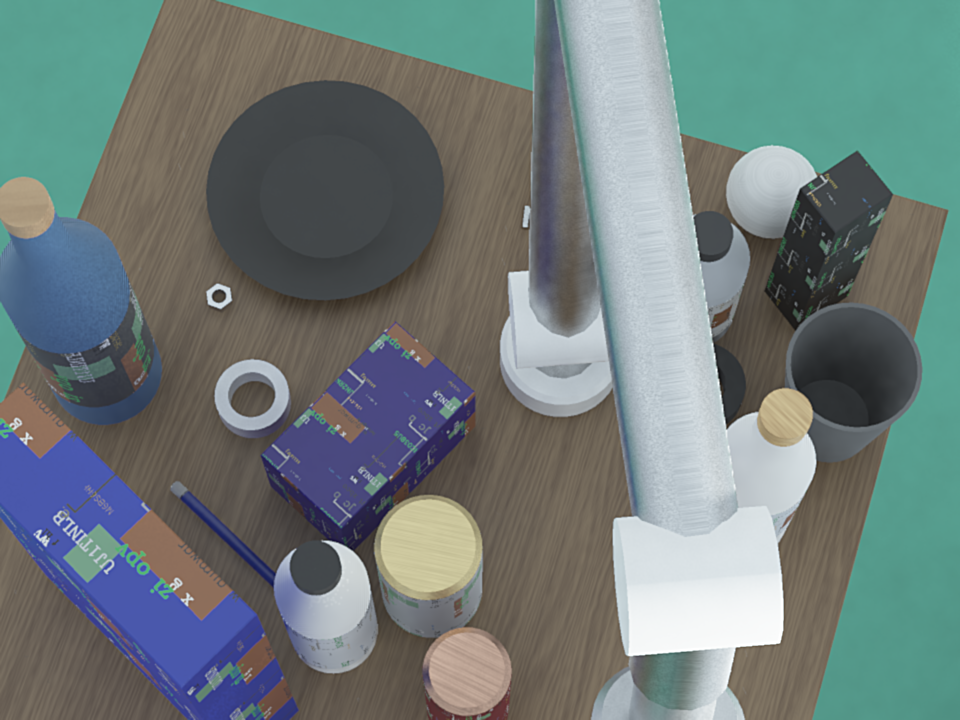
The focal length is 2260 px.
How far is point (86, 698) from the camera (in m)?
1.471
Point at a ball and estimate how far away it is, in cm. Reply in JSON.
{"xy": [767, 189], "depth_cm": 152.0}
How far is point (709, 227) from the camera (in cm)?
142.8
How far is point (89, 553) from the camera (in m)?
1.199
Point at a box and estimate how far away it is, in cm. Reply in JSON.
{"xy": [827, 238], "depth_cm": 139.6}
